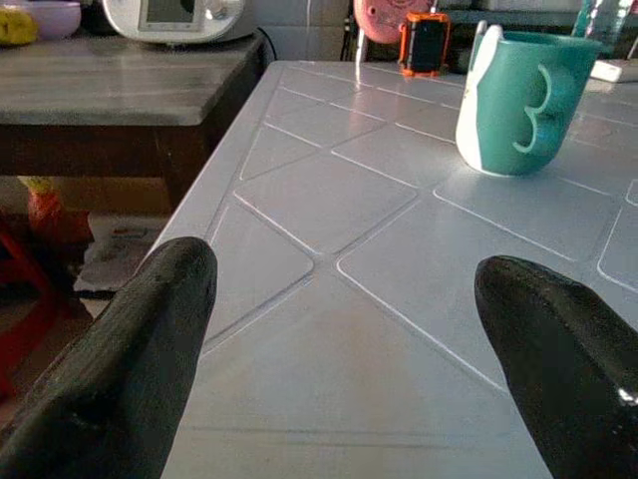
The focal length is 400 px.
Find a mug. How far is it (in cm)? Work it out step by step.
Location: (518, 94)
Endpoints: (465, 90), (575, 114)
Size in pixels = √((575 - 465)² + (114 - 90)²) = 113 px
Physical size ≈ 7.3 cm
Depth = focal length × physical size / size in pixels = 400 × 7.3 / 113 = 25.8 cm
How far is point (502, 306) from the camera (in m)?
0.088
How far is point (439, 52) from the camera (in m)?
0.595
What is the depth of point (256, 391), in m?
0.139
